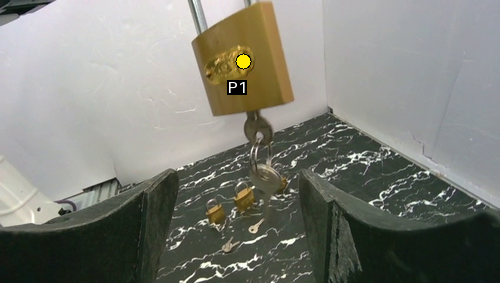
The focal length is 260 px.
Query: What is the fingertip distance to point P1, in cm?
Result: 6.4
